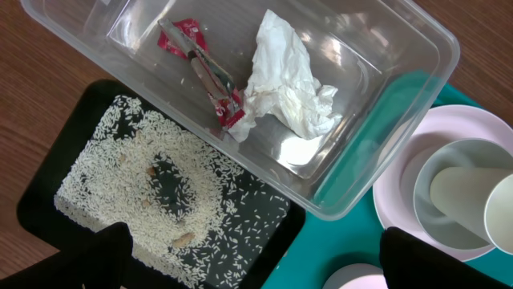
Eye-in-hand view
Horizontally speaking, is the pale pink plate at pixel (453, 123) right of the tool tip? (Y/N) Y
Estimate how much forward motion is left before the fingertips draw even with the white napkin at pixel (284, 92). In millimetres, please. 190 mm
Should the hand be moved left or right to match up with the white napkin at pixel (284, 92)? right
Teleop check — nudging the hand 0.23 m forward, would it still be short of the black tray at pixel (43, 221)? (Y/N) N
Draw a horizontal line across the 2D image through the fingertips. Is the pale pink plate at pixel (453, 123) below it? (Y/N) N
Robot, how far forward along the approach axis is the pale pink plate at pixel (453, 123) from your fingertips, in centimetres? 21.7 cm
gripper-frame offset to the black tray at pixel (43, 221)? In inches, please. left: 10.2 in / down: 5.8 in / forward: 6.6 in
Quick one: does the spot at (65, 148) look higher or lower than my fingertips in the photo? higher
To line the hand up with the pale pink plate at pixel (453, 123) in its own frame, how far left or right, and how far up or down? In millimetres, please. right: 233 mm / down: 39 mm
